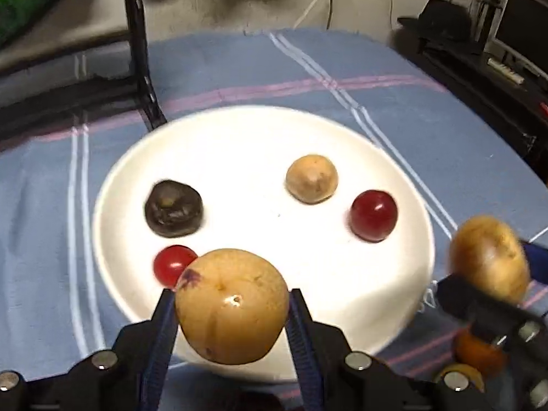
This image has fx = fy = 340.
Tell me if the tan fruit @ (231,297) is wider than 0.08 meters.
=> No
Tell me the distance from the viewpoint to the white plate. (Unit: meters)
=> 0.228 meters
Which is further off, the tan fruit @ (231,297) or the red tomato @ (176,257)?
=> The red tomato
